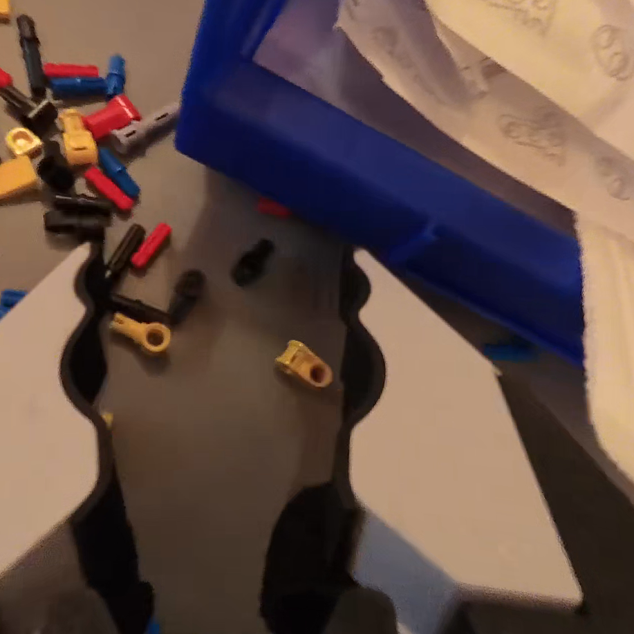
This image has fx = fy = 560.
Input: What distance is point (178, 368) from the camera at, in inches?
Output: Roughly 5.9 in from the viewpoint.
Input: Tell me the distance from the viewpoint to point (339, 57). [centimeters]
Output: Estimated at 16.3 cm.
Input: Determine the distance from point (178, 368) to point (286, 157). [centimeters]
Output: That's roughly 6.4 cm.
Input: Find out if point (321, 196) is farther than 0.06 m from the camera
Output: yes
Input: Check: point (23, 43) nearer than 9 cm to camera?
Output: no
